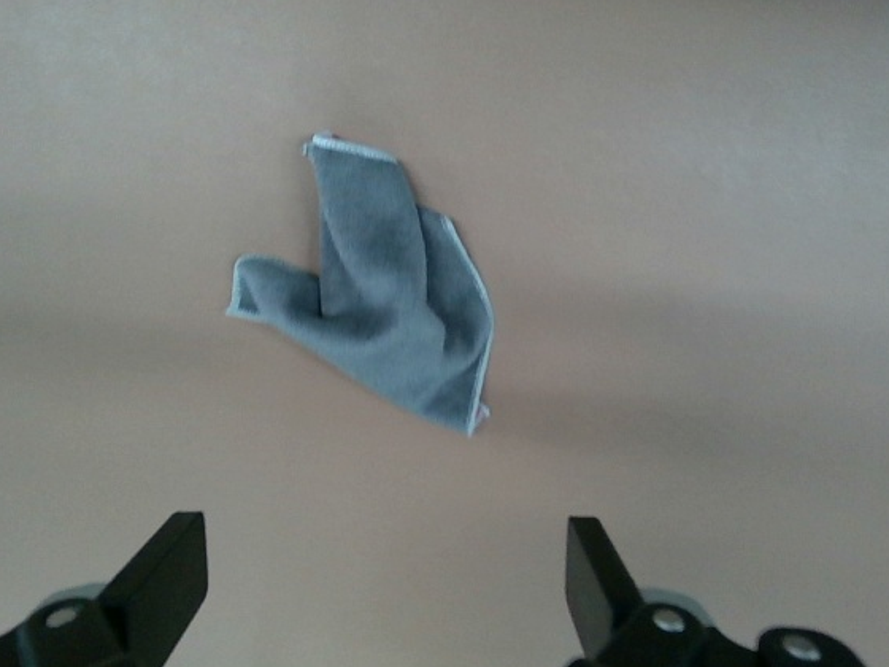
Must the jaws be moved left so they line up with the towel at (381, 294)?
Yes.

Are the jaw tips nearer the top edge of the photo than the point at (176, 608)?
Yes.

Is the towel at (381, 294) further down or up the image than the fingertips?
In the image, the towel at (381, 294) appears further up.

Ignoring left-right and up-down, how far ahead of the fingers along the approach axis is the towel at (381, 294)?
259 millimetres from the fingertips.

